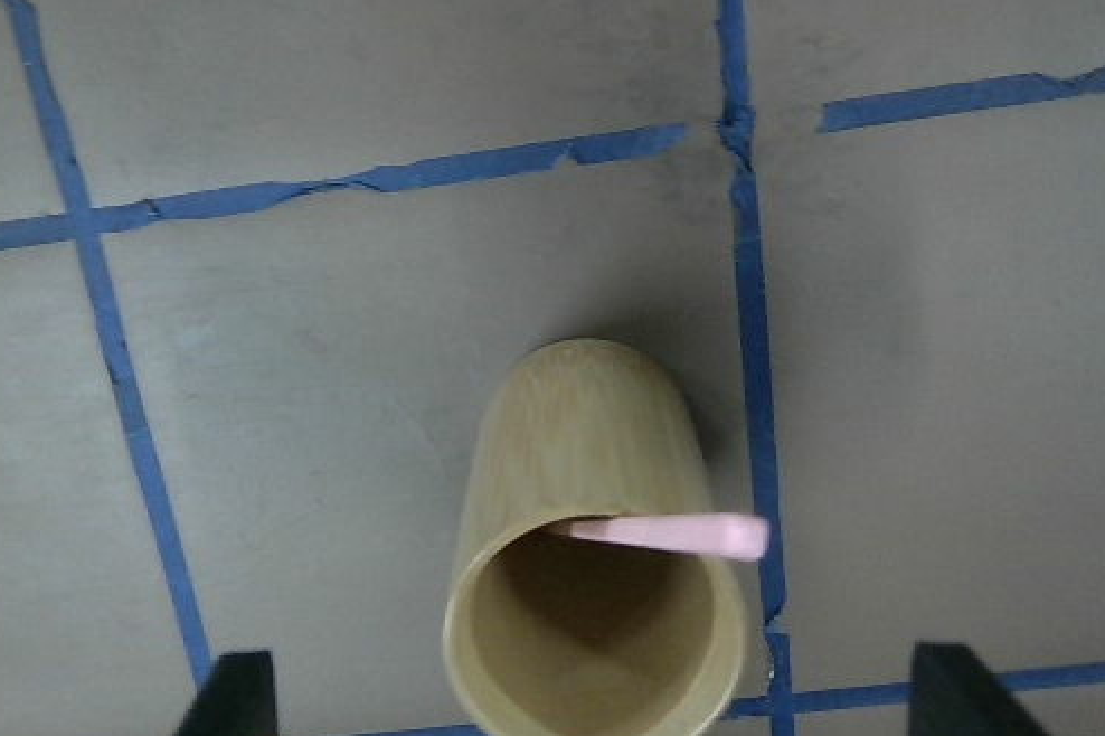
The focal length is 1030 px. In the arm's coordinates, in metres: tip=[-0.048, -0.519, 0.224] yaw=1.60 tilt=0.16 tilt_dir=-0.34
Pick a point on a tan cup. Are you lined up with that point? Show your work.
Tan cup: at (591, 654)
Going straight down, the gripper lands at: (580, 306)
Gap right in the image ≈ 0.003 m
Gap up in the image ≈ -0.095 m
Image right, in the arm's axes = (cos(yaw), sin(yaw)) = (cos(1.60), sin(1.60)) = (-0.029, 1.000)
Image up, in the arm's axes = (-sin(yaw), cos(yaw)) = (-1.000, -0.029)
Move = gap right · image right + gap up · image up = 0.003 · (-0.029, 1.000) + (-0.095) · (-1.000, -0.029) = (0.095, 0.006) m
New position = tip + move = (-0.048, -0.519) + (0.095, 0.006) = (0.047, -0.513) m
Distance to move = √(0.095² + 0.006²) = 0.095 m
Lined up (within 0.02 m)? 0.095 ≥ 0.02, so no
